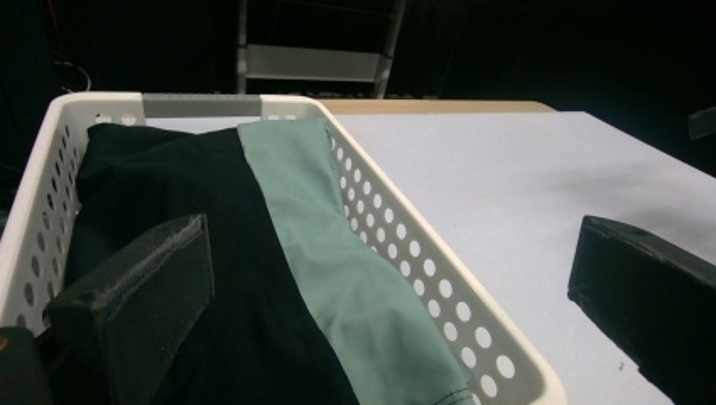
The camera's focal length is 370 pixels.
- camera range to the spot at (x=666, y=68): 42.1 inches
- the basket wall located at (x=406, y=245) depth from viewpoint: 8.0 inches
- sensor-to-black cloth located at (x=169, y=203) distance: 7.4 inches
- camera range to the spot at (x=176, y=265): 2.8 inches
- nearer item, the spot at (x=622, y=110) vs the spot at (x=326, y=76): the spot at (x=622, y=110)
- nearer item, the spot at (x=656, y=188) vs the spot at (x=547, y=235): the spot at (x=547, y=235)
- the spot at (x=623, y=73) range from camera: 47.4 inches
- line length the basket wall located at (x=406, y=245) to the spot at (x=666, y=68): 51.3 inches
